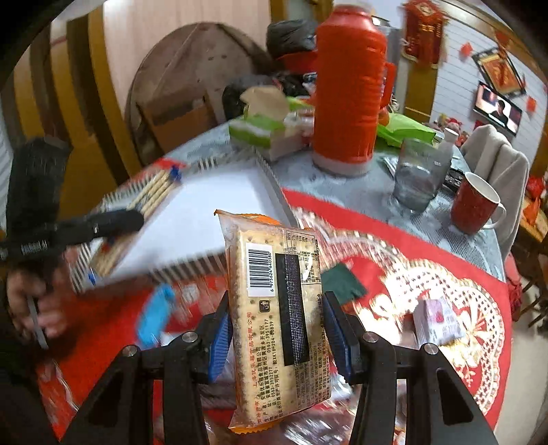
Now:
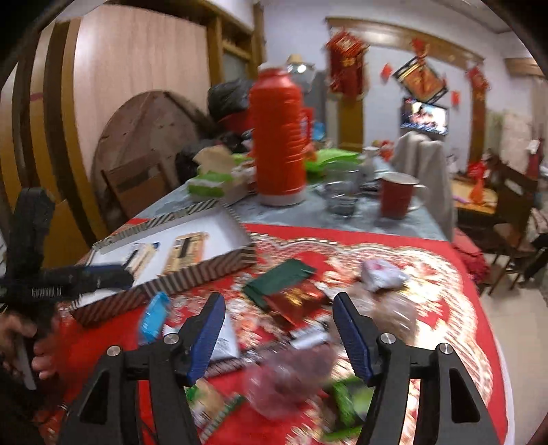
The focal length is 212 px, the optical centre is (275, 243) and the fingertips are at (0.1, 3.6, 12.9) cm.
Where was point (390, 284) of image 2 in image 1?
[442, 344]
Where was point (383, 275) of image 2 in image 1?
[440, 331]
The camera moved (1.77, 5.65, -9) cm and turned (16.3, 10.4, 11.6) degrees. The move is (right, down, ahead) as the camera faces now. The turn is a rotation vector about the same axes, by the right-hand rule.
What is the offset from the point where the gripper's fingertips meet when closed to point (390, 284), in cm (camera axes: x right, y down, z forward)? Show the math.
In image 1: (442, 344)
Lens distortion: too large to triangulate
Estimated depth ~ 23.4 cm
Right of the camera ~ 14.5 cm
Down from the camera ~ 5.2 cm
Offset = (right, down, depth) - fingertips = (14.5, 5.2, 23.4) - (0.1, 3.6, 12.9) = (14.4, 1.6, 10.5) cm
Between the fingers? no
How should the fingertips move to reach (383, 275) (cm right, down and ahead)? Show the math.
In image 1: (440, 331)
Lens distortion: too large to triangulate
Estimated depth ~ 23.8 cm
Right of the camera ~ 13.5 cm
Down from the camera ~ 4.0 cm
Offset = (right, down, depth) - fingertips = (13.5, 4.0, 23.8) - (0.1, 3.6, 12.9) = (13.4, 0.4, 10.9) cm
Between the fingers? no
